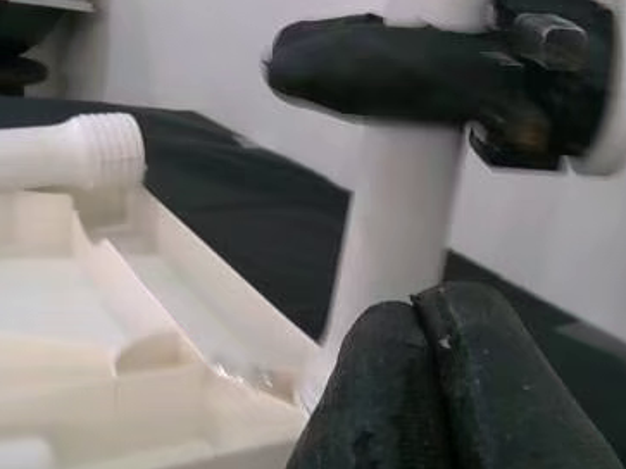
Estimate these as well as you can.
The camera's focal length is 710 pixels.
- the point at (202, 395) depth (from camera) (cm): 26.7
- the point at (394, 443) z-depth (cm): 6.4
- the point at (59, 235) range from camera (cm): 43.3
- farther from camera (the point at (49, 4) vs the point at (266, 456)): point at (49, 4)
